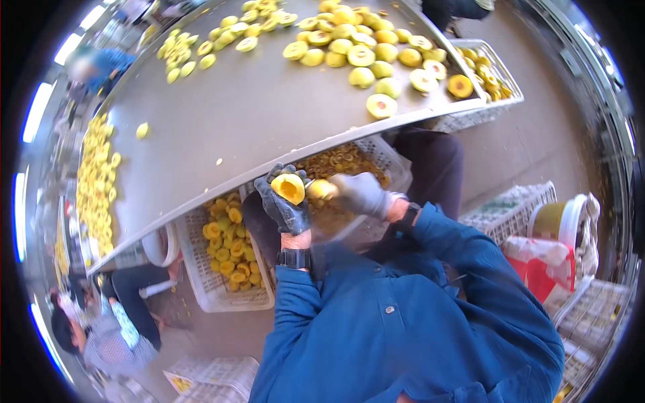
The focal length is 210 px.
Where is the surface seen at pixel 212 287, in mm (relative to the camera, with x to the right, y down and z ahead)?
(-512, 336, 729)

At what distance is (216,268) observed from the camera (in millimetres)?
781

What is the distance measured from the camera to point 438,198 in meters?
0.41

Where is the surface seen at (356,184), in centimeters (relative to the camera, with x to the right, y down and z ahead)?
(4.4, -4.4, 37.9)

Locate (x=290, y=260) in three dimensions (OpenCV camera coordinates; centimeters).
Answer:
(-7.3, 9.4, 35.4)

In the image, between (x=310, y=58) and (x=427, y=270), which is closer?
(x=427, y=270)

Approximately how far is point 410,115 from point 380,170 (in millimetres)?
365

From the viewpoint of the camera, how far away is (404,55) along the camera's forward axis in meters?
0.43

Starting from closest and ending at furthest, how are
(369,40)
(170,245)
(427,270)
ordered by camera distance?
1. (427,270)
2. (369,40)
3. (170,245)

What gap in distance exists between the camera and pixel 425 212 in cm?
35.4

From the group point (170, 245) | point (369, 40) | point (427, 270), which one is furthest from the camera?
point (170, 245)

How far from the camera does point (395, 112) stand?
1.380ft

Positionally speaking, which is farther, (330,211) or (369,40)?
(330,211)

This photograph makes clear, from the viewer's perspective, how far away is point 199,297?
0.64m

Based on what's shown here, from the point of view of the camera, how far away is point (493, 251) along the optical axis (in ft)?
0.84

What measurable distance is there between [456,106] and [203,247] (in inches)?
40.50

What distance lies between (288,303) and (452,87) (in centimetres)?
63.5

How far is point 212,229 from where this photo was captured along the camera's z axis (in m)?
0.77

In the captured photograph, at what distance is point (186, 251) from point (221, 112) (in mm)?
540

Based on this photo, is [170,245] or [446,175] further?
[170,245]

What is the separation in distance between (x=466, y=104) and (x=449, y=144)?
126 millimetres

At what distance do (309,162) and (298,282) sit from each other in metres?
0.54

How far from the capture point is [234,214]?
0.77 m
